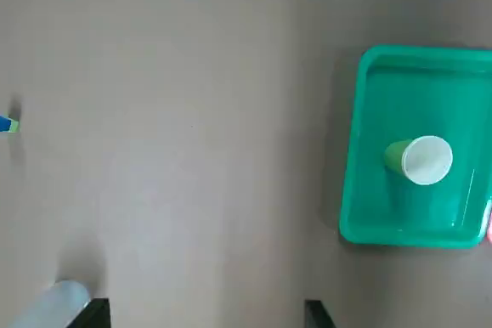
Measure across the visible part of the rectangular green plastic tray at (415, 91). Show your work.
Real span ≈ 33.7 cm
Edge pixels: (416, 246), (427, 47)
Apparent span = √((427 − 416)² + (246 − 47)²) = 199 px
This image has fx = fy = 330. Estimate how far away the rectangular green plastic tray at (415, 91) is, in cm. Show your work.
Distance from the camera = focal length × real span / apparent span = 330 × 33.7 / 199 = 55.9 cm
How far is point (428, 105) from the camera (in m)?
0.566
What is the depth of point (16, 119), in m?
0.584
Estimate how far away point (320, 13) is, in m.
0.542
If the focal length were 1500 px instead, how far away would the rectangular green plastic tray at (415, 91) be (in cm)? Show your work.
Distance from the camera = focal length × real span / apparent span = 1500 × 33.7 / 199 = 254.0 cm
